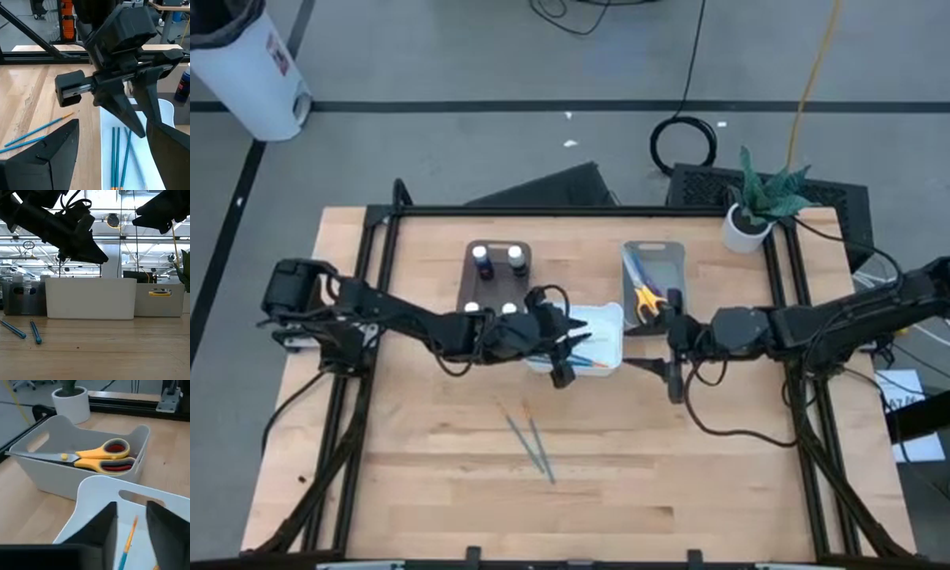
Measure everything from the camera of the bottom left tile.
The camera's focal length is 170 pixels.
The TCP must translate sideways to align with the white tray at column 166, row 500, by 4.5 cm to the right.
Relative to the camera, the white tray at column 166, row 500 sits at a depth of 18.4 cm.
